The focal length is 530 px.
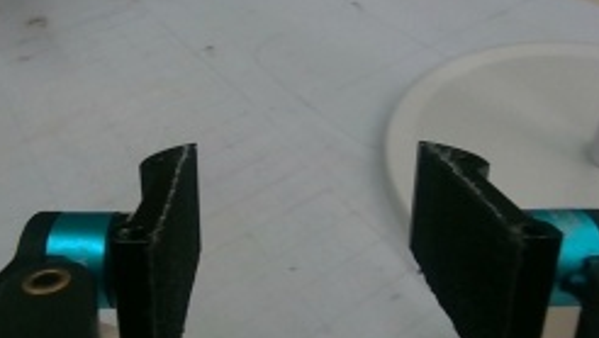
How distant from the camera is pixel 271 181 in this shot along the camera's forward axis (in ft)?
0.892

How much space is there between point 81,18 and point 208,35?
116mm

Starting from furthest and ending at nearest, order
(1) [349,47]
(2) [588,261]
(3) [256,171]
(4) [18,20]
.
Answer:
(4) [18,20] > (1) [349,47] > (3) [256,171] > (2) [588,261]

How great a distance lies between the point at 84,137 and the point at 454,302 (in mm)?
263

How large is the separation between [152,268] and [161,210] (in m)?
0.011

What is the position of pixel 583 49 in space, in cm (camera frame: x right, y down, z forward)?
(16.6, -7.1, 32.7)

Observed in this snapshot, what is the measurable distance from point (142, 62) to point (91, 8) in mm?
107

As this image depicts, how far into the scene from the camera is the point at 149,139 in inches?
11.73

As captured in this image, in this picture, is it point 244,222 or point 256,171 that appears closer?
point 244,222

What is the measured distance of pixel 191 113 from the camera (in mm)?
315

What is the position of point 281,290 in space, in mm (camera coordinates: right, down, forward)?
(-8, 51, 224)

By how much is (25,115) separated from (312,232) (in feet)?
0.665

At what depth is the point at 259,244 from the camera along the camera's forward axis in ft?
0.794

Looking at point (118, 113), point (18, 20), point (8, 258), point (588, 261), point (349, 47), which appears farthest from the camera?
point (18, 20)

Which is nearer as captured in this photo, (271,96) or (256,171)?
(256,171)

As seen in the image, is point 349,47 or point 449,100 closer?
point 449,100

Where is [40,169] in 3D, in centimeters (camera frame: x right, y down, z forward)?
(-14.5, 0.0, 28.3)

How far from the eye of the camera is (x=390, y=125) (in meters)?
0.283

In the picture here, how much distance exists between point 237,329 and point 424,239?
129mm

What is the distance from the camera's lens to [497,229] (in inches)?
3.03

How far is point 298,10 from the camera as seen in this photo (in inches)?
15.96

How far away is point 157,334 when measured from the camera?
0.073 m

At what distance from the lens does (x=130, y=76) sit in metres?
0.346
